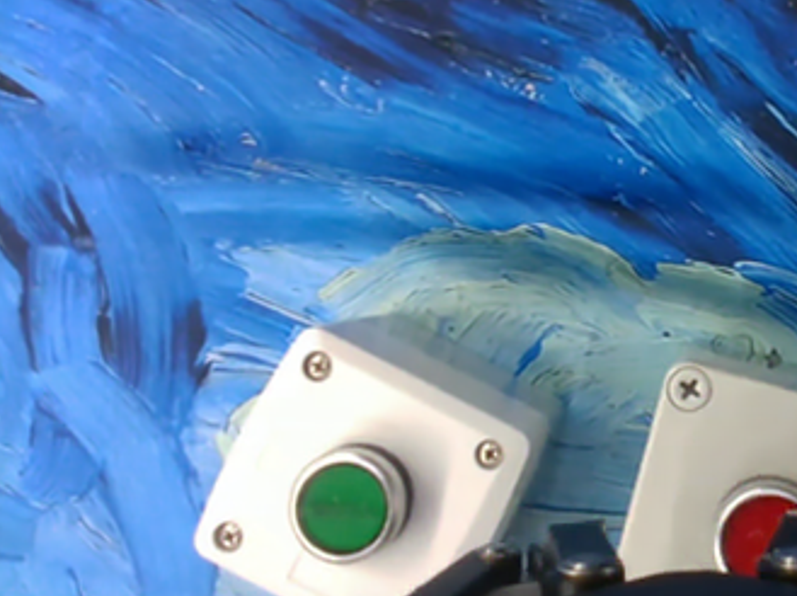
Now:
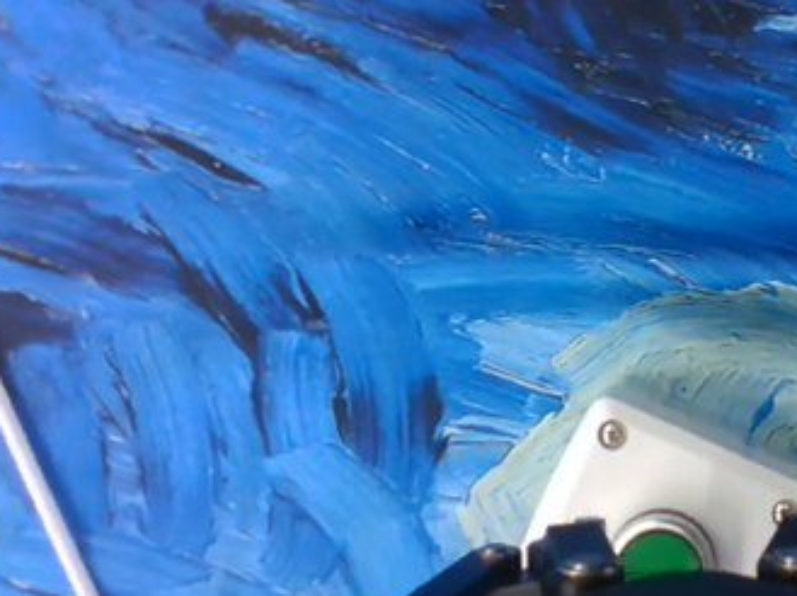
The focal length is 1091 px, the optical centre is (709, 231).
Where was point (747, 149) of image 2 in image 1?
[530, 88]
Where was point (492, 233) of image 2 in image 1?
[261, 159]
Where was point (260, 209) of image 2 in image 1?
[34, 123]
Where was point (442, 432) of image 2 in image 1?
[204, 358]
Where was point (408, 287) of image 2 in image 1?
[172, 209]
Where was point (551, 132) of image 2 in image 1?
[330, 59]
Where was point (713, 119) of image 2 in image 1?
[496, 56]
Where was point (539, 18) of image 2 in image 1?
out of view
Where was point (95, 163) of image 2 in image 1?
out of view
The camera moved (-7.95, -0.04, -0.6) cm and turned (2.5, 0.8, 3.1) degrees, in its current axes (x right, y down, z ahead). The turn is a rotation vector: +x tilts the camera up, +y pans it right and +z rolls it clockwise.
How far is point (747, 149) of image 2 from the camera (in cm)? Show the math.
In image 1: (530, 88)
Lens distortion: small
Without the rotation = (530, 88) rotated by (-2.5, -0.8, -3.1) degrees = (509, 146)
Disparity in x = 509 - 747 = -238 px
Pixels from centre = 509 - 709 = -200 px
Depth = (focal length · move right - pixels from centre · move ahead) / disparity = (1091 · (-7.95) - (-200) · (-0.6)) / (-238) = (-8673.45 - 120) / (-238) = -8793.45 / (-238) = 36.9 cm
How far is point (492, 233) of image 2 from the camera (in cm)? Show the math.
In image 1: (261, 159)
Lens distortion: small
Without the rotation = (261, 159) rotated by (-2.5, -0.8, -3.1) degrees = (242, 231)
Disparity in x = 242 - 492 = -250 px
Pixels from centre = 242 - 709 = -467 px
Depth = (focal length · move right - pixels from centre · move ahead) / disparity = (1091 · (-7.95) - (-467) · (-0.6)) / (-250) = (-8673.45 - 280.2) / (-250) = -8953.65 / (-250) = 35.8 cm
